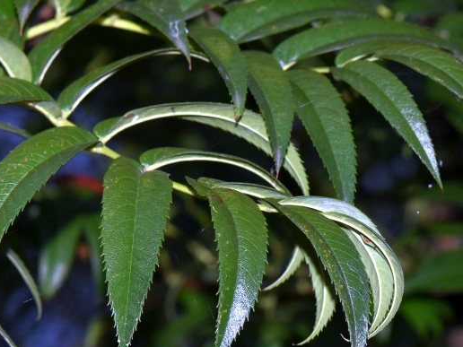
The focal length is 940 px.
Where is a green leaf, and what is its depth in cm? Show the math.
Pixel: (214, 119)
Opposite edges: (102, 121), (296, 150)
Size in pixels = √((296 − 102)² + (150 − 121)²) = 196 px
Physical size ≈ 6.4 cm
Depth = focal length × physical size / size in pixels = 940 × 6.4 / 196 = 30.7 cm
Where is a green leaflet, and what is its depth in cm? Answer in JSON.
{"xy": [132, 238], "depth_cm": 26.1}
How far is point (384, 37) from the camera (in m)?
0.34
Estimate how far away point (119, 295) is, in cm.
25.5
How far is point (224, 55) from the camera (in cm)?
31.1
